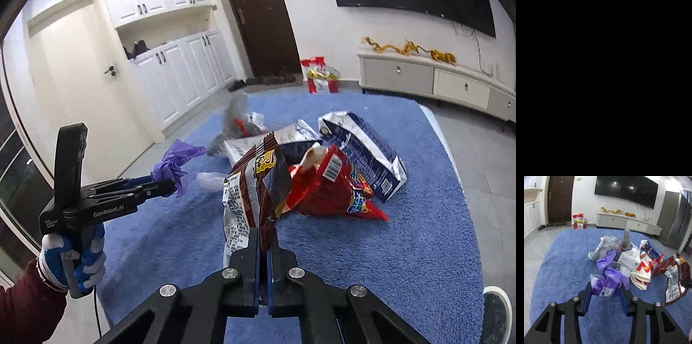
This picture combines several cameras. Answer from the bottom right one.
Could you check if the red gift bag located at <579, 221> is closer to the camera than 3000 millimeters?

yes

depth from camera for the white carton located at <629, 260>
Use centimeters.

19.7 centimeters

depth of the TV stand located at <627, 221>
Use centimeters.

159.7 centimeters

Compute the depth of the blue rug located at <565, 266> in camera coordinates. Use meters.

0.221 meters

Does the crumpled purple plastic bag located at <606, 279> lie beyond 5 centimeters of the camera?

yes

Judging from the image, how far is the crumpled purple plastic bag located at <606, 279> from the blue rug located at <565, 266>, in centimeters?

17.0 centimeters

